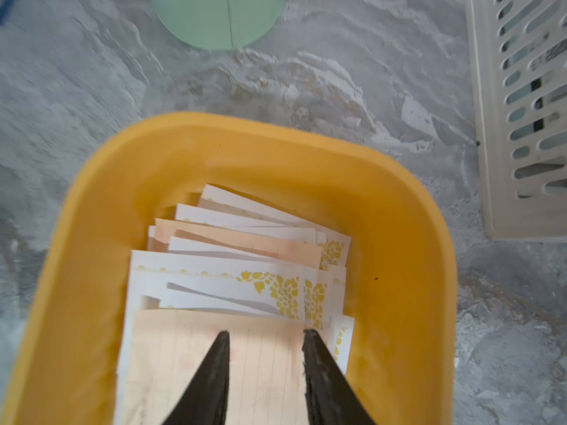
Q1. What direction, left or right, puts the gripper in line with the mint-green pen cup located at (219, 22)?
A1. Going by the photo, left.

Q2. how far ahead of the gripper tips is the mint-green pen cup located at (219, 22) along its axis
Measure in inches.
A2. Roughly 5.6 in ahead of the tips.

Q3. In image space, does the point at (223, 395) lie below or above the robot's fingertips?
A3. The point at (223, 395) appears below the robot's fingertips in the picture.

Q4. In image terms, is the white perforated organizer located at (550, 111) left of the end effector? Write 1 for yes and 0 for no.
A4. 0

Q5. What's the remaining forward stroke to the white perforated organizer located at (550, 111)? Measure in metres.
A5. The white perforated organizer located at (550, 111) is 0.088 m ahead.

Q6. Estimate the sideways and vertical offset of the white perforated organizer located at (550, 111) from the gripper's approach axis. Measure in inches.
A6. The in-plane displacement from the gripper axis to the white perforated organizer located at (550, 111) amounts to 6.5 in right and 2.9 in up.

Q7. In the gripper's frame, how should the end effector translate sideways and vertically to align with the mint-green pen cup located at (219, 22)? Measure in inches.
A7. To center the mint-green pen cup located at (219, 22) on the tool axis, the gripper moves 1.5 in left and 4.9 in up.

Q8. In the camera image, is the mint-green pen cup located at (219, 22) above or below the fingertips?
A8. In the camera image, the mint-green pen cup located at (219, 22) is above the fingertips.

